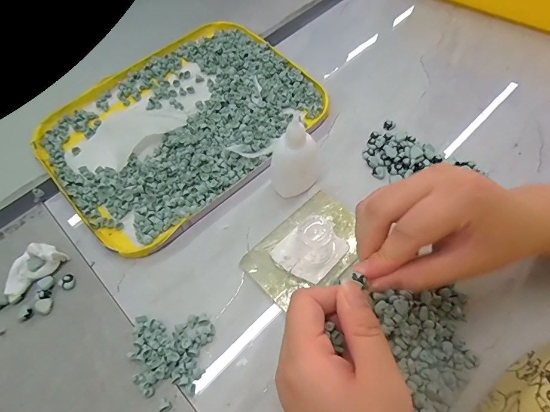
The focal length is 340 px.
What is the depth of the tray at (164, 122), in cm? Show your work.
Edge pixels: (68, 201), (290, 61)
Real size ≈ 27.9 cm
Apparent size = sqrt((290 - 68)^2 + (201 - 61)^2) = 262 px
Depth = focal length * real size / apparent size = 340 * 27.9 / 262 = 36.2 cm
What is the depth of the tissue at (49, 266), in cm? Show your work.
Edge pixels: (3, 294), (57, 249)
Real size ≈ 5.9 cm
Apparent size = sqrt((57 - 3)^2 + (294 - 249)^2) = 70 px
Depth = focal length * real size / apparent size = 340 * 5.9 / 70 = 28.7 cm
